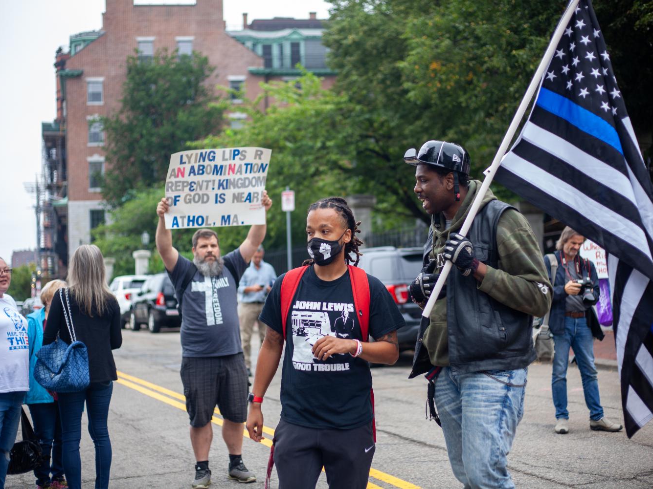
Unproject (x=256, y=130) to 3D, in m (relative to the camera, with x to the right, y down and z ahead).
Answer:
(-2.57, -4.21, 28.87)

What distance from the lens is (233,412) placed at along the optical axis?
6.23 metres

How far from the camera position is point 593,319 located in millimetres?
7736

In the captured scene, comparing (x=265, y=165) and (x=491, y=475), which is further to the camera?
(x=265, y=165)

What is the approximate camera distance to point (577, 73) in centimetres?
398

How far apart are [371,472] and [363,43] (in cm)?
2069

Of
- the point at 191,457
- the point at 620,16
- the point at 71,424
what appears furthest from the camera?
the point at 620,16

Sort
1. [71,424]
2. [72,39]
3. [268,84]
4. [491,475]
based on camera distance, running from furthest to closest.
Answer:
[72,39] > [268,84] > [71,424] > [491,475]

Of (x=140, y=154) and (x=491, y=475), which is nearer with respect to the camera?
(x=491, y=475)

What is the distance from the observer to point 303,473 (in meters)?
3.48

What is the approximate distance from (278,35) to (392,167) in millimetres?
35560

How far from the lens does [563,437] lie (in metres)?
7.31

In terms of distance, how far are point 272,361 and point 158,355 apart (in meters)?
13.6

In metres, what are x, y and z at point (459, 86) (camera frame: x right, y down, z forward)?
(3.21, -3.84, 18.98)

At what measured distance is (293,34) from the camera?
5740 centimetres

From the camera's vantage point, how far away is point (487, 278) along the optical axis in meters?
3.43

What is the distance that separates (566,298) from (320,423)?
476cm

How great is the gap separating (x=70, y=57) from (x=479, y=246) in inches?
2170

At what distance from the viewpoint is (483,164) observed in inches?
879

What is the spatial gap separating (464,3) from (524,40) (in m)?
2.94

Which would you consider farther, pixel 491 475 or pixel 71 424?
pixel 71 424

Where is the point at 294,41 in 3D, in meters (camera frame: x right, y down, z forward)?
(-2.33, -14.89, 57.46)

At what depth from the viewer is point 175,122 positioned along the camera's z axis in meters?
52.2
